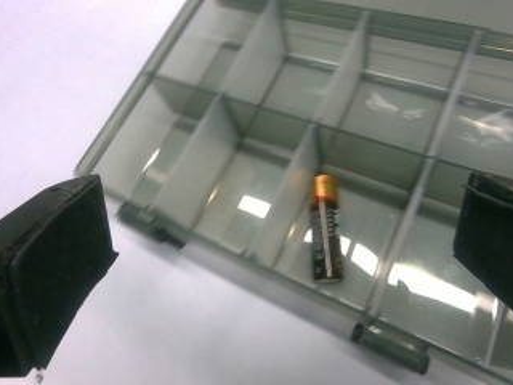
The battery: how long?
1) 4.9cm
2) 2.3cm
1

How wide do my fingers need to spread to hold the battery?
1.2cm

